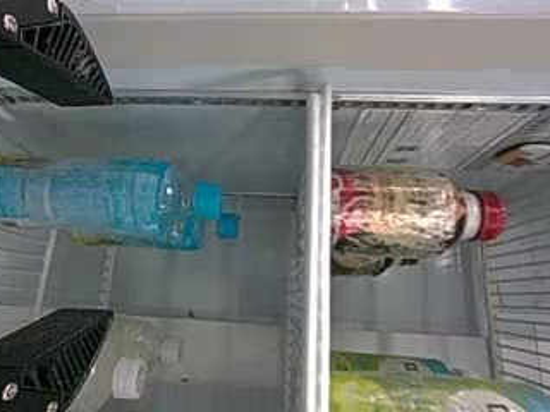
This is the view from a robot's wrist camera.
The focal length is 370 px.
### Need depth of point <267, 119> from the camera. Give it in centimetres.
33.1

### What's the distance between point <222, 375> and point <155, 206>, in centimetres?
34.7

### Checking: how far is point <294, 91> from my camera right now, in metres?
0.292

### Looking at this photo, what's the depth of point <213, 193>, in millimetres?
301

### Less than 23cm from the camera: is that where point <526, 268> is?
No

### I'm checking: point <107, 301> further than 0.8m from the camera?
No

